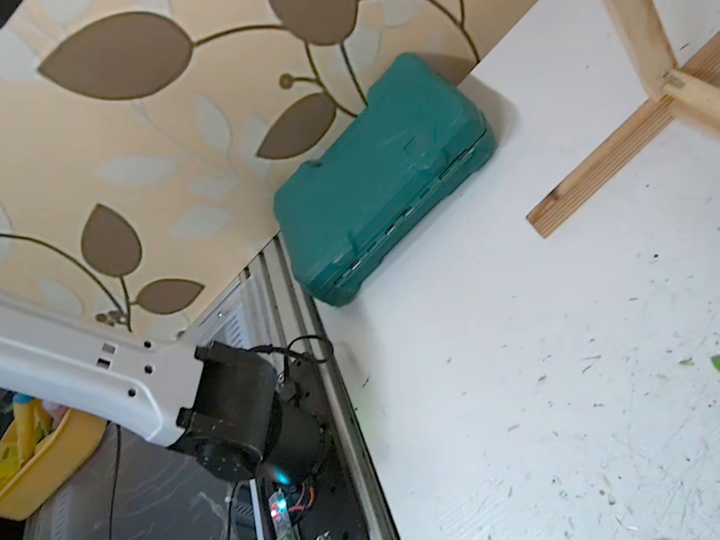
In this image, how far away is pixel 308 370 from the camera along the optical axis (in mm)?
565

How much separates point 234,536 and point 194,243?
0.350 m

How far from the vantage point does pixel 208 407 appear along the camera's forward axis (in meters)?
0.427

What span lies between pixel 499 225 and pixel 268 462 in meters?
0.277

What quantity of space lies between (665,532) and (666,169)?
23.6cm

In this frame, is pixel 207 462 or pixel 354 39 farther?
pixel 354 39

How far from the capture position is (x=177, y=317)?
791 mm

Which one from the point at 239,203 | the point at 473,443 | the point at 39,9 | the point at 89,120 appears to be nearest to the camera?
the point at 473,443

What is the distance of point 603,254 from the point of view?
41.7cm

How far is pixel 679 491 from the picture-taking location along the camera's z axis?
0.317m

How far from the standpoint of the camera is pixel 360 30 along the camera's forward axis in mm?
624

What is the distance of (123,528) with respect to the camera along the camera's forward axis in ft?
2.183

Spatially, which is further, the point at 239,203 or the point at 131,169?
the point at 239,203

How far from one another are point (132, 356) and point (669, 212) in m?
0.404

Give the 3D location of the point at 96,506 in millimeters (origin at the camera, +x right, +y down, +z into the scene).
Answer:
(-354, 296, 734)

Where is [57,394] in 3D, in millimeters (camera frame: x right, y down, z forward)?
(-216, 83, 389)

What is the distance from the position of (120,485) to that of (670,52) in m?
0.744

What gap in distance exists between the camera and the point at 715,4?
1.484 feet

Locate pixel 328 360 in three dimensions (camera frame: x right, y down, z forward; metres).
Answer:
(-0.032, 0.086, 0.564)

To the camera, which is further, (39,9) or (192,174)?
(192,174)

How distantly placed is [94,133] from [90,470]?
46.2 cm

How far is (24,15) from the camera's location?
525 millimetres

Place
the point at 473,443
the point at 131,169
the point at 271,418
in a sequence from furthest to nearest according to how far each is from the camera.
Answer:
the point at 131,169
the point at 271,418
the point at 473,443
